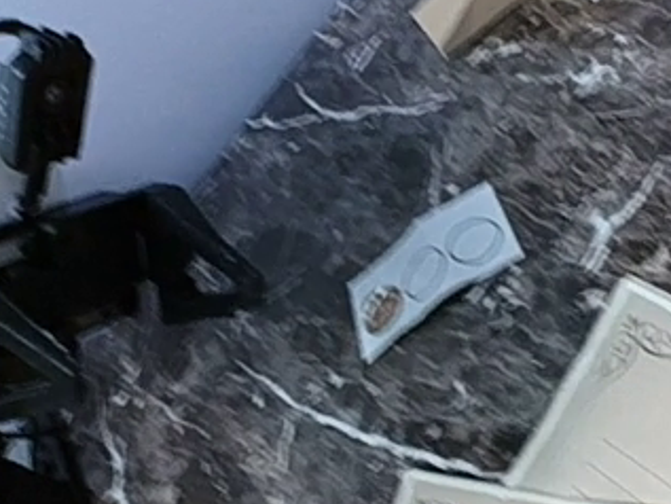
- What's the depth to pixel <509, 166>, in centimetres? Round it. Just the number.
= 43
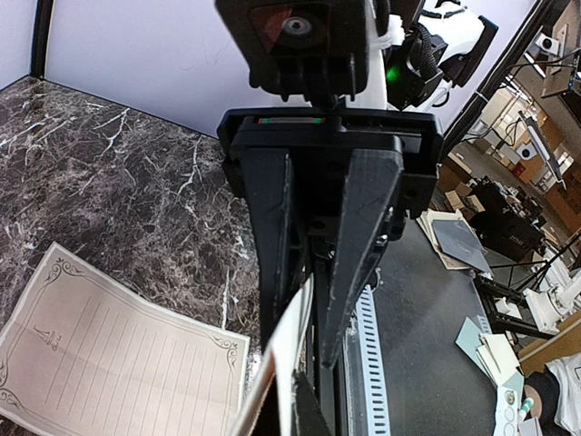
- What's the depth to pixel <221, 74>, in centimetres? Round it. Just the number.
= 60
